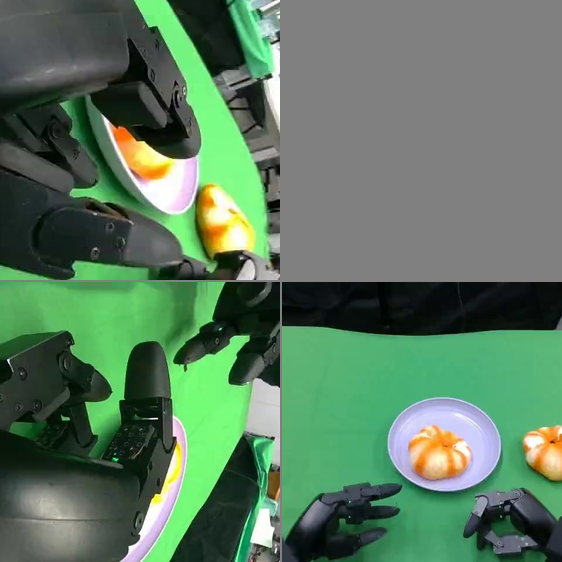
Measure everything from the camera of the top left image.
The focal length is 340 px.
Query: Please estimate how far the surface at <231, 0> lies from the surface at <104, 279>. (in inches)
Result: approx. 34 inches
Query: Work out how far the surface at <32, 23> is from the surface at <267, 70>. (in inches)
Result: approx. 42 inches
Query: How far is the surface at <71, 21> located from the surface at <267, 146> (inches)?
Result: approx. 55 inches
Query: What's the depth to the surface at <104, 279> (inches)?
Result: approx. 9 inches
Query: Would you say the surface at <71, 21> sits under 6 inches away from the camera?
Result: yes
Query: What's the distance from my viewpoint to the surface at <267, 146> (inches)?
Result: approx. 53 inches
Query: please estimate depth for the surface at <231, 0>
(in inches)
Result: approx. 36 inches
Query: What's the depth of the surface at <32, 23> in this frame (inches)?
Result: approx. 3 inches
